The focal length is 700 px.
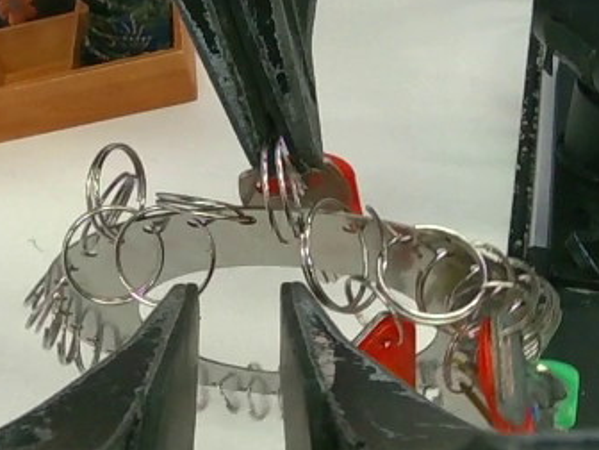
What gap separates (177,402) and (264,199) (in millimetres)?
52

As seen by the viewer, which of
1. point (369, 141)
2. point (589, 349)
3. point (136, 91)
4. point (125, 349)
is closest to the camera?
point (125, 349)

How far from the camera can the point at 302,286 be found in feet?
0.465

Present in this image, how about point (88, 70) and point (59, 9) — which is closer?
point (88, 70)

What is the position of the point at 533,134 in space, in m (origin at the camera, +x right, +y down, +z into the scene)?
(0.157, -0.061, 0.480)

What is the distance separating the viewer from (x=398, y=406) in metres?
0.085

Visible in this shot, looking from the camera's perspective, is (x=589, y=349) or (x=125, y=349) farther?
(x=589, y=349)

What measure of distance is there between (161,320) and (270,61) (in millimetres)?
50

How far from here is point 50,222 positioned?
1.596ft

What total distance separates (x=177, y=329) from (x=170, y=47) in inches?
17.93

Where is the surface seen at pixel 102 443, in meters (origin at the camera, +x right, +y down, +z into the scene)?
(-0.020, 0.022, 0.069)

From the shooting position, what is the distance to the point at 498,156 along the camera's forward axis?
47.3 centimetres

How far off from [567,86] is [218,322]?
0.967ft

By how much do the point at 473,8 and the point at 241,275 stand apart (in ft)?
1.027

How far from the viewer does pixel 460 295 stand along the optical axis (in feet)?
0.516

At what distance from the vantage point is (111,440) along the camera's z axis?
0.070 m

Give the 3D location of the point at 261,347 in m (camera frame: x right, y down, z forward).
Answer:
(-0.023, 0.070, 0.402)

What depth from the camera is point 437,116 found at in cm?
50.5

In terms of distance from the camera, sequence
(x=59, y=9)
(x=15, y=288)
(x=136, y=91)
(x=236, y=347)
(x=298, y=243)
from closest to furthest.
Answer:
1. (x=298, y=243)
2. (x=236, y=347)
3. (x=15, y=288)
4. (x=136, y=91)
5. (x=59, y=9)

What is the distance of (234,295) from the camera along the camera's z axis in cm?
42.7

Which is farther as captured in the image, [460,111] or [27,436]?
[460,111]

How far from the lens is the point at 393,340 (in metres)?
0.157

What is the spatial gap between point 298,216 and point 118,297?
0.162 feet
